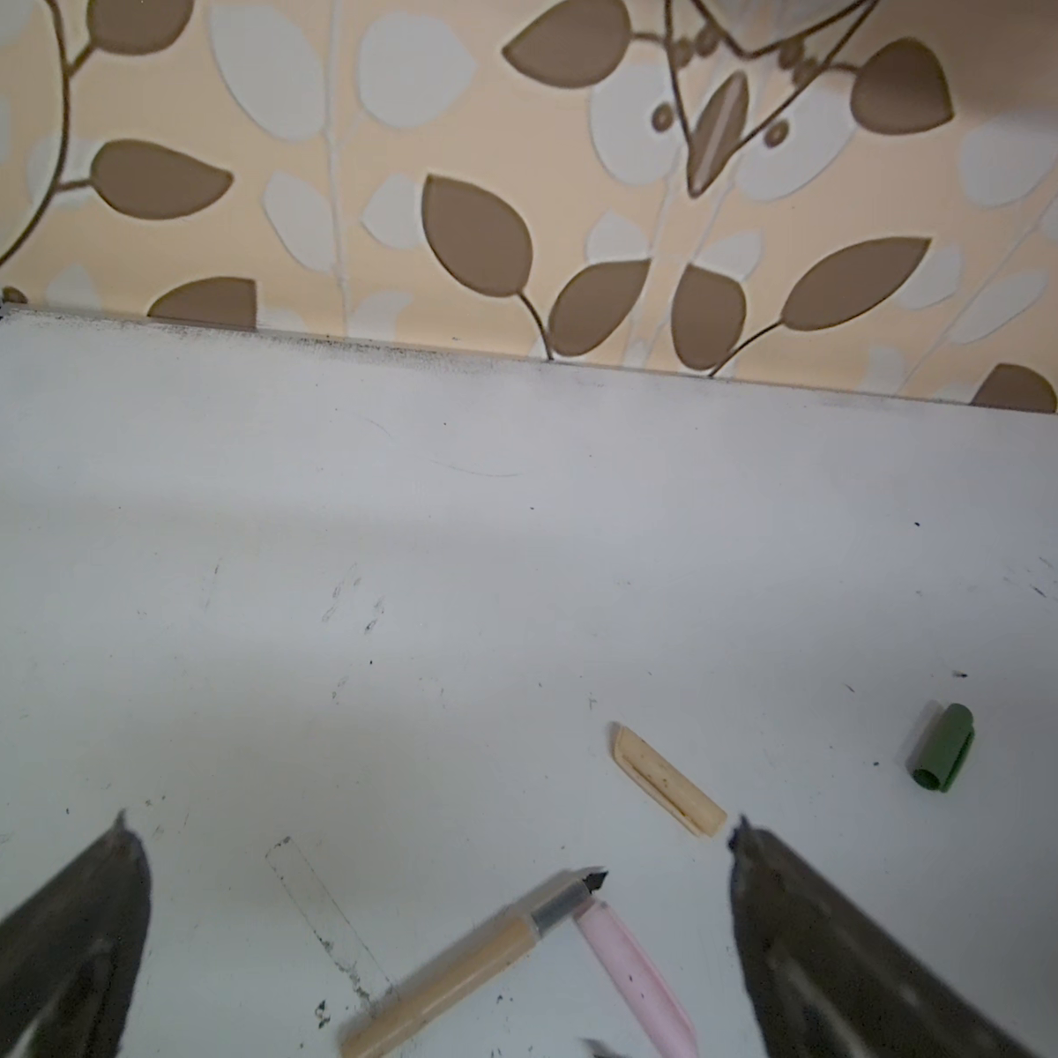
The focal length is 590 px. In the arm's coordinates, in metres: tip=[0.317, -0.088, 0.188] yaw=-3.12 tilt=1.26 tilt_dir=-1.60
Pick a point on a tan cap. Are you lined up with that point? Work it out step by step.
Tan cap: at (668, 778)
Spot straight below the gripper: (369, 1042)
Error right in the picture ≈ 0.135 m
Error up in the picture ≈ 0.091 m
Picture right, in the arm's axes = (cos(yaw), sin(yaw)) = (cos(-3.12), sin(-3.12)) = (-1.000, -0.022)
Picture up, in the arm's axes = (-sin(yaw), cos(yaw)) = (0.022, -1.000)
Move = error right × picture right + error up × picture up = 0.135 × (-1.000, -0.022) + 0.091 × (0.022, -1.000) = (-0.133, -0.094) m
Goal = tip + move = (0.317, -0.088) + (-0.133, -0.094) = (0.184, -0.182) m
Distance to move = √((-0.133)² + (-0.094)²) = 0.163 m
Lined up (within 0.02 m)? 0.163 ≥ 0.02, so no
